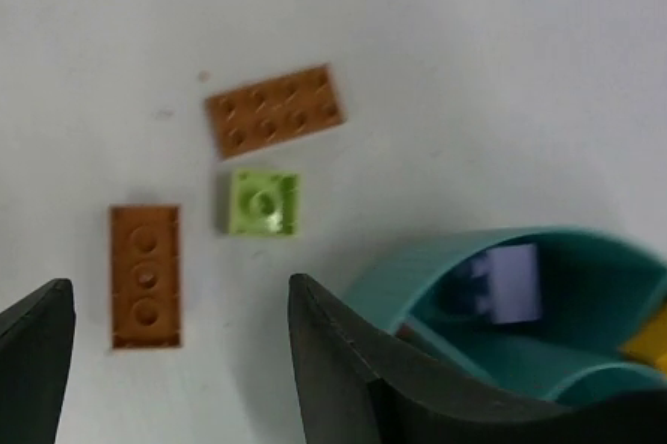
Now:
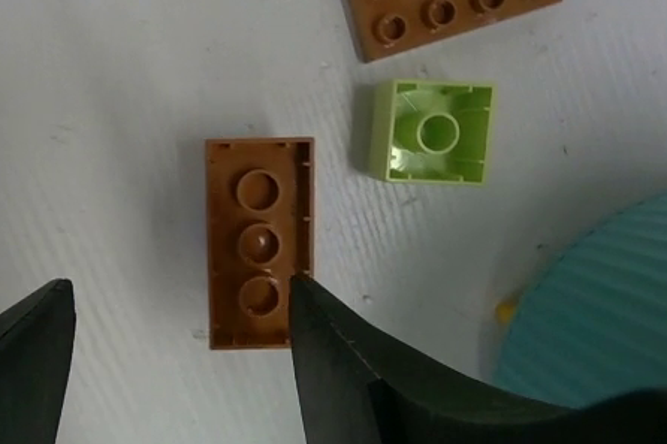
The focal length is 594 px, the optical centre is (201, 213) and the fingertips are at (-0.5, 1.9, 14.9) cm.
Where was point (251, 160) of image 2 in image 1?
[140, 220]
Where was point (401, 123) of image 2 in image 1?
[241, 197]
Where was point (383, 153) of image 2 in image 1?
[228, 216]
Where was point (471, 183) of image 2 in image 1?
[288, 236]
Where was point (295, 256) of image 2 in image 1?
[170, 283]
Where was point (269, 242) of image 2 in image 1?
[152, 274]
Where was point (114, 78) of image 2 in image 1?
[49, 167]
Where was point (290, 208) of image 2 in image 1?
[166, 251]
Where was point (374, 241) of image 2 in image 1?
[226, 275]
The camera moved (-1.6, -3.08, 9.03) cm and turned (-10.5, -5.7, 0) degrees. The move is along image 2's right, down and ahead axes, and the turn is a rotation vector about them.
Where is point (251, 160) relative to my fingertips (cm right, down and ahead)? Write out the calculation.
Same point in image 1: (140, 220)
Lens distortion: small
Corrected for the turn = (140, 220) rotated by (10.5, 5.7, 0) degrees = (199, 110)
Disparity in x = 199 - 251 = -52 px
Pixels from centre = 199 - 201 = -2 px
Depth = (focal length * move right - pixels from centre * move ahead) / disparity = (594 * (-1.6) - (-2) * 9.03) / (-52) = (-950.4 - (-18.06)) / (-52) = -932.34 / (-52) = 17.9 cm
Right of the camera = (x - centre x) * depth / focal length = (251 - 201) * 17.9 / 594 = 1.5 cm
Down from the camera = (y - centre y) * depth / focal length = (160 - 213) * 17.9 / 594 = -1.6 cm
From the fingertips = (right, down, depth) - fingertips = (1.5, -1.6, 17.9) - (-0.5, 1.9, 14.9) = (2.0, -3.5, 3.0) cm
Between the fingers? no
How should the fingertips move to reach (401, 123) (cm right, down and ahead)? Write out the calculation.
Same point in image 1: (241, 197)
Lens distortion: small
Corrected for the turn = (241, 197) rotated by (10.5, 5.7, 0) degrees = (303, 85)
Disparity in x = 303 - 401 = -98 px
Pixels from centre = 303 - 201 = 102 px
Depth = (focal length * move right - pixels from centre * move ahead) / disparity = (594 * (-1.6) - 102 * 9.03) / (-98) = (-950.4 - 921.06) / (-98) = -1871.46 / (-98) = 19.1 cm
Right of the camera = (x - centre x) * depth / focal length = (401 - 201) * 19.1 / 594 = 6.4 cm
Down from the camera = (y - centre y) * depth / focal length = (123 - 213) * 19.1 / 594 = -2.9 cm
From the fingertips = (right, down, depth) - fingertips = (6.4, -2.9, 19.1) - (-0.5, 1.9, 14.9) = (6.9, -4.8, 4.2) cm
Between the fingers? no
